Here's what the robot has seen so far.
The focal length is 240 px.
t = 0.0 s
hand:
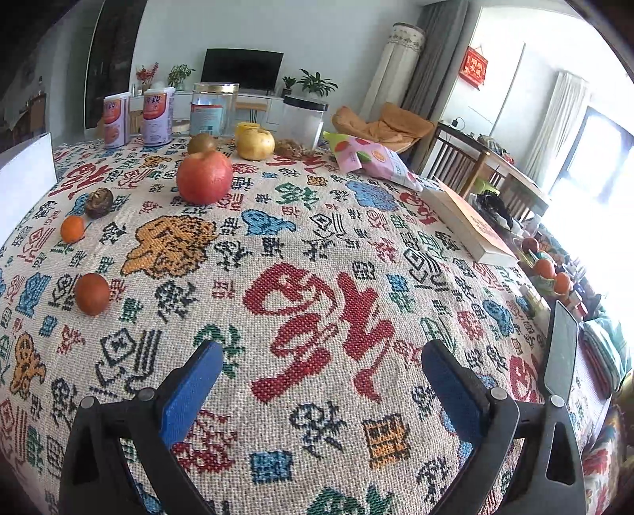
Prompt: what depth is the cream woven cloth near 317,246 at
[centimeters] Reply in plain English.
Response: Close to 23.1 cm.

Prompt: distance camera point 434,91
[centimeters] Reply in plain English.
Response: It's roughly 170.4 cm from the lens.

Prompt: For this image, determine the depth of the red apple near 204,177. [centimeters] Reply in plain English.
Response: Roughly 21.8 cm.

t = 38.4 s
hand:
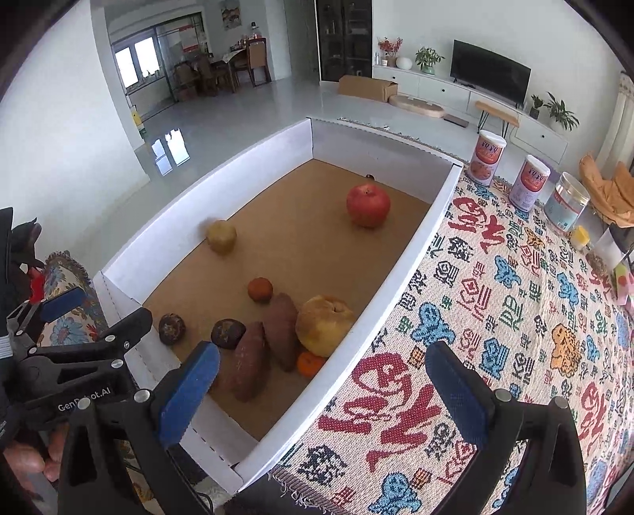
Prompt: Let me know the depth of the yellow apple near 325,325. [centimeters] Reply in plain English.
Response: I'd estimate 21.7 cm.

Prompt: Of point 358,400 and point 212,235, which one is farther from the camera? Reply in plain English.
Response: My answer is point 212,235.

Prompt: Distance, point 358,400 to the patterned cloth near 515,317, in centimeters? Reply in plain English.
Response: Roughly 26.0 cm in a straight line.

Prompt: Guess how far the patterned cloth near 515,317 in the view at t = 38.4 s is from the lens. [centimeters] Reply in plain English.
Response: Depth: 27.1 cm.

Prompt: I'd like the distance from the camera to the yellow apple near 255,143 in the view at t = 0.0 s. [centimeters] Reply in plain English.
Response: 34.4 cm or so.

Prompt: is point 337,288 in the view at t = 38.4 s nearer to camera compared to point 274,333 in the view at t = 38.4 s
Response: Nope

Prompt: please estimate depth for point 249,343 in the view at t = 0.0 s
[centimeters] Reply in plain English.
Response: 15.5 cm or so.

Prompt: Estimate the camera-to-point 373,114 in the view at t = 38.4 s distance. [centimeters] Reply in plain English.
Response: Roughly 194.9 cm from the viewpoint.

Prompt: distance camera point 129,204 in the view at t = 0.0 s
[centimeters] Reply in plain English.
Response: Somewhere near 21.4 cm.

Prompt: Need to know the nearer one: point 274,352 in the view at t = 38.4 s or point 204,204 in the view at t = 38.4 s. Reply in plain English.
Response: Point 274,352 in the view at t = 38.4 s is nearer the lens.

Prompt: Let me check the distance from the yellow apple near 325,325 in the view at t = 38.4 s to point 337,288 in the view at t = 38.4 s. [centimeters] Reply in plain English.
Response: About 10.0 cm.

